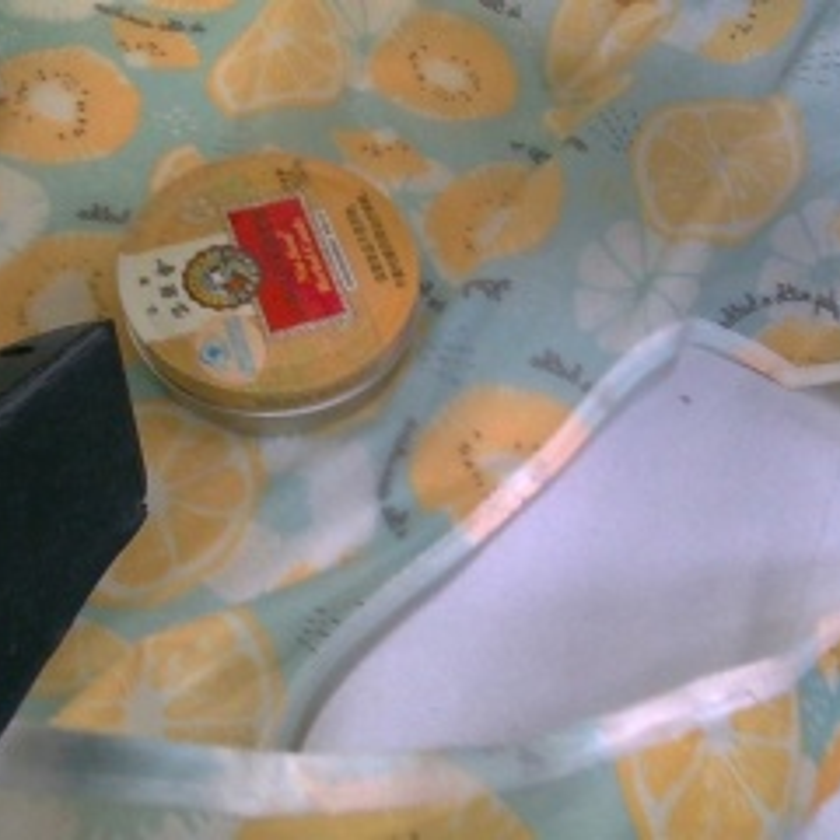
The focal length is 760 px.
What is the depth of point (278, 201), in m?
0.184
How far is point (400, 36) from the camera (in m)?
0.245
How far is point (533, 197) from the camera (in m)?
0.209
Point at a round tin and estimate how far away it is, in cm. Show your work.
Position in the image: (267, 285)
Edge pixels: (120, 292), (418, 292)
Apparent span = 418 - 120 = 298 px
Physical span ≈ 6.7 cm
Distance from the camera = focal length × physical span / apparent span = 760 × 6.7 / 298 = 17.1 cm
